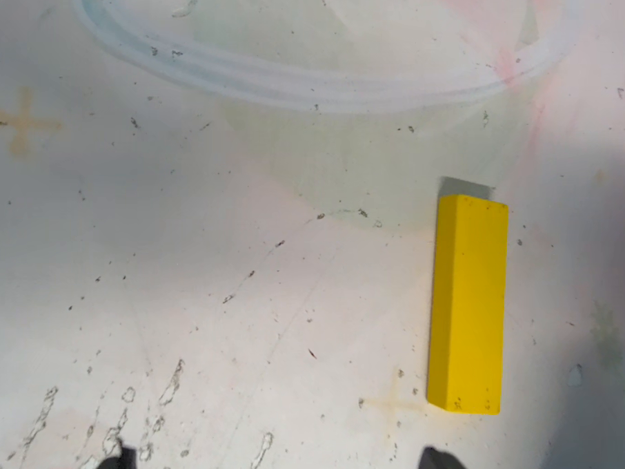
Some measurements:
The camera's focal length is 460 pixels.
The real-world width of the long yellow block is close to 3.3 centimetres.
